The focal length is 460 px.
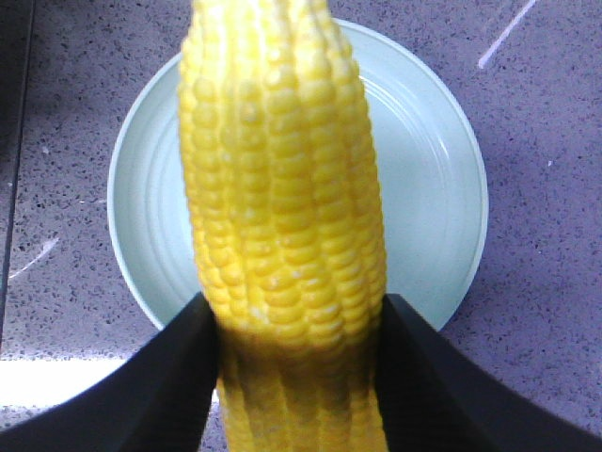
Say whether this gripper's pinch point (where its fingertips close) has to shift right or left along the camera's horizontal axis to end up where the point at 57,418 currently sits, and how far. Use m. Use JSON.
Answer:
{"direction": "left", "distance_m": 0.034}

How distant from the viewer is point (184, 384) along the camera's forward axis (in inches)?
3.21

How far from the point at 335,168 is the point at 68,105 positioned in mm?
231

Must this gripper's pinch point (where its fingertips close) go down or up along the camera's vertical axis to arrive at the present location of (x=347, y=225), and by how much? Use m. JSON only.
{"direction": "up", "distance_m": 0.027}

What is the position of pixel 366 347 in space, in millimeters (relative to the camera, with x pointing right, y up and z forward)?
(15, -32, 110)

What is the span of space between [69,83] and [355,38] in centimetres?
16.5

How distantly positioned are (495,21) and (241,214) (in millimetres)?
277

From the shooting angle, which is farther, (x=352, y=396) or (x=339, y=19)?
(x=339, y=19)

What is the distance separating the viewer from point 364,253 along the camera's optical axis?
0.339 feet

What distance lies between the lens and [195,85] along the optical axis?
0.090m

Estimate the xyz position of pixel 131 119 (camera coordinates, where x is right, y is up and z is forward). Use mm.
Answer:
(-87, 47, 242)

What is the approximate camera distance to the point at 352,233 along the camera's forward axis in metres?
0.100

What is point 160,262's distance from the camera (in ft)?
0.810

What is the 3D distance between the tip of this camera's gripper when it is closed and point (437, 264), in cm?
15.4

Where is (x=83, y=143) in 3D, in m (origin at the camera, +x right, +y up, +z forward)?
(-0.123, 0.038, 0.267)

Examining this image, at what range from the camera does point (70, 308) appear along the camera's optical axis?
0.252 m

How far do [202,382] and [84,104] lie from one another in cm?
22.6

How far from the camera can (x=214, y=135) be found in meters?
0.090

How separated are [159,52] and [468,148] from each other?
186 millimetres

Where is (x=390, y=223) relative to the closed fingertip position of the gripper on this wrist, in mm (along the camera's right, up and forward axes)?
(51, 23, 147)

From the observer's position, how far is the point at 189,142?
9.6 cm

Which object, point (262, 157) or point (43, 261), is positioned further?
point (43, 261)

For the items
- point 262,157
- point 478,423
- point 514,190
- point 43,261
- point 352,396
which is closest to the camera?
point 478,423

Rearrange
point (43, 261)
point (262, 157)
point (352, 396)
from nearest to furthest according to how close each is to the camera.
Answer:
point (262, 157) → point (352, 396) → point (43, 261)

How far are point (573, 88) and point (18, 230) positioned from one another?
1.111 ft

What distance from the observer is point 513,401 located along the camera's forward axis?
74 mm

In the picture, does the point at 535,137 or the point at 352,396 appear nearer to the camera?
the point at 352,396
